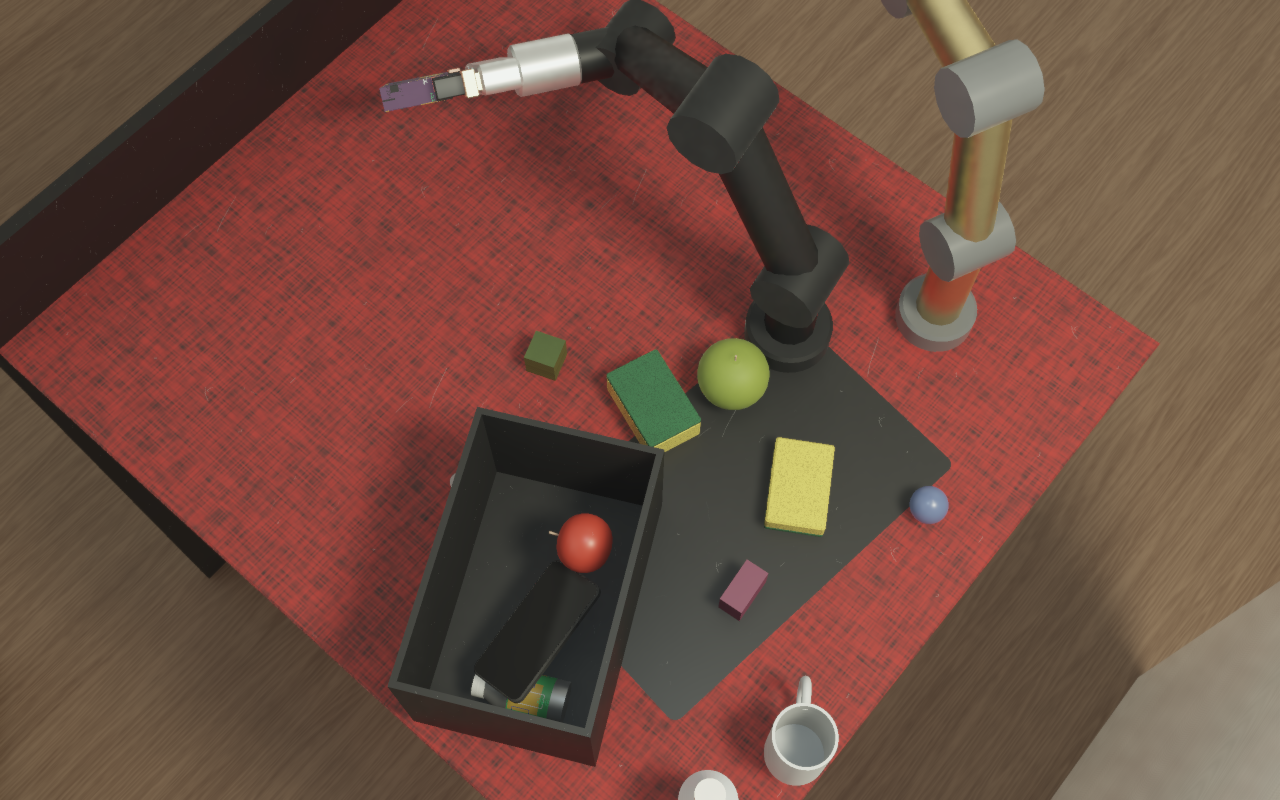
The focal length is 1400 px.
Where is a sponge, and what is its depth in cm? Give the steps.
Position in the image: (799, 487)
Edge pixels: (793, 532), (806, 441)
Size in pixels = √((806 - 793)² + (532 - 441)²) = 92 px
Physical size ≈ 10.8 cm
Distance from the camera = focal length · physical size / size in pixels = 1400 · 10.8 / 92 = 164.3 cm
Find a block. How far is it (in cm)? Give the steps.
Position in the image: (743, 590)
Edge pixels: (727, 613), (758, 567)
Size in pixels = √((758 - 727)² + (613 - 567)²) = 55 px
Physical size ≈ 6.1 cm
Distance from the camera = focal length · physical size / size in pixels = 1400 · 6.1 / 55 = 155.3 cm
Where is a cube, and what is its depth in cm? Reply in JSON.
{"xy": [545, 355], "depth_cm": 162.1}
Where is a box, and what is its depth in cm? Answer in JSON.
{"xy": [409, 92], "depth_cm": 161.3}
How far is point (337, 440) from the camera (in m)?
1.619
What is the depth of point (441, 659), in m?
1.512
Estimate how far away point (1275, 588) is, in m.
1.884
